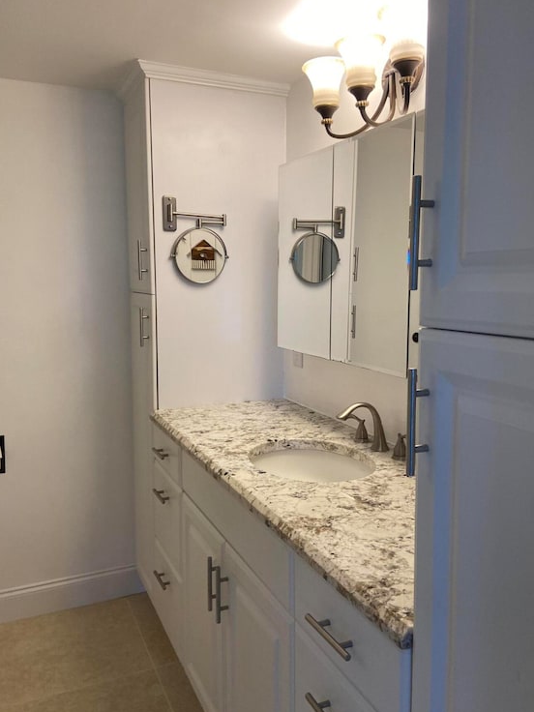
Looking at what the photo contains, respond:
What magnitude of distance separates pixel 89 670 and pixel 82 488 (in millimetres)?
759

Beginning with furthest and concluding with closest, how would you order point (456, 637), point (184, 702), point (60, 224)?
point (60, 224), point (184, 702), point (456, 637)

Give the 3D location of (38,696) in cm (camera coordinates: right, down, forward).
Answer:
(-84, 125, 222)

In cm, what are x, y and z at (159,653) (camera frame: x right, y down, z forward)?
(-44, 121, 246)

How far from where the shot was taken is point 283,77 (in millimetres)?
2369

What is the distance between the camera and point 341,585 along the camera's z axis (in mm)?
1063

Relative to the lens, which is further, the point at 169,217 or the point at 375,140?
the point at 169,217

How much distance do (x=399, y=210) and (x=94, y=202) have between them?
1500mm

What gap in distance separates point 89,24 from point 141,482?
181cm

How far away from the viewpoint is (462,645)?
80 cm

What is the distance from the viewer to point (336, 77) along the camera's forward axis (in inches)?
72.0

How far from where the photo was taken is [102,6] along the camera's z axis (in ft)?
5.79

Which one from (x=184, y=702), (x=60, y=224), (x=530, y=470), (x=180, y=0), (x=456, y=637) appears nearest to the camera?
(x=530, y=470)

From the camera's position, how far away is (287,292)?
237cm

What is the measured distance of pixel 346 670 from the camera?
1.09m

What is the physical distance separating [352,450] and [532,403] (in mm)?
1243

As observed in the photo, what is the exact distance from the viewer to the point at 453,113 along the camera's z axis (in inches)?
30.0

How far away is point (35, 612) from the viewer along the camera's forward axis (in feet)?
8.94

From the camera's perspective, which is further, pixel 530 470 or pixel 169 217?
pixel 169 217

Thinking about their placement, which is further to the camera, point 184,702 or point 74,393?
point 74,393

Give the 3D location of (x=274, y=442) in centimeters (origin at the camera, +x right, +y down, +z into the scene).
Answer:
(2, 28, 196)

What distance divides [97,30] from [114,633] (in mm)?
2351

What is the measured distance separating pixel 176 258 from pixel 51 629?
1.70m
